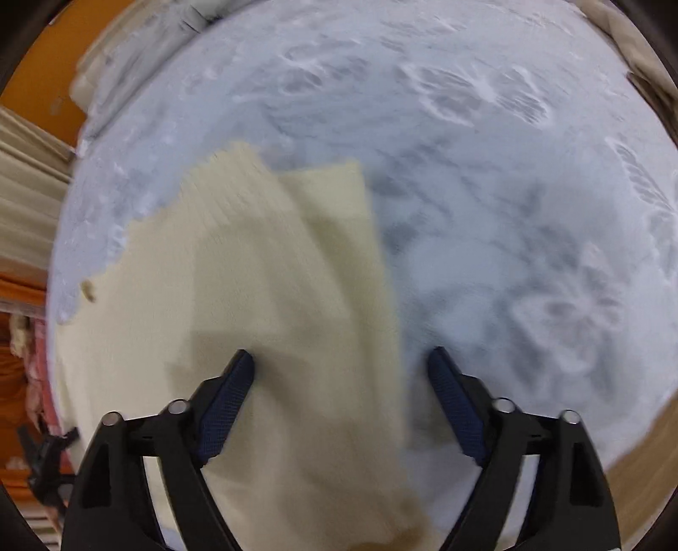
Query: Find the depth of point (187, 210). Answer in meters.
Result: 0.167 meters
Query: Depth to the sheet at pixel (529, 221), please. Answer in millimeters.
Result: 107 millimeters
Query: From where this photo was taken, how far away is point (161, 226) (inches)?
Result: 6.9 inches
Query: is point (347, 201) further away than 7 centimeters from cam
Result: yes
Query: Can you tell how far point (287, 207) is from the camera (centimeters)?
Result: 14.7 centimeters
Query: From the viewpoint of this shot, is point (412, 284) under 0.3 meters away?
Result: yes
